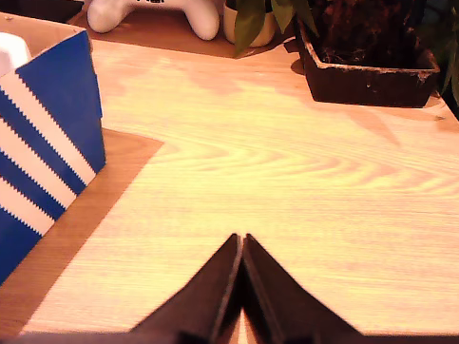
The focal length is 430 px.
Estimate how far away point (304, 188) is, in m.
0.34
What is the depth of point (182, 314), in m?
0.08
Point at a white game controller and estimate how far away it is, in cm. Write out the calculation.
Position in the image: (152, 2)
Opposite edges: (93, 0), (216, 8)
Size in the image = sqrt((216 - 93)**2 + (8 - 0)**2) = 123 px
True size ~ 14.9 cm
Depth = focal length * true size / size in the image = 430 * 14.9 / 123 = 52.1 cm
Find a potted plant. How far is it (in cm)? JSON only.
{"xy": [367, 9], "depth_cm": 45.5}
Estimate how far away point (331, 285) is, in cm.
26.6
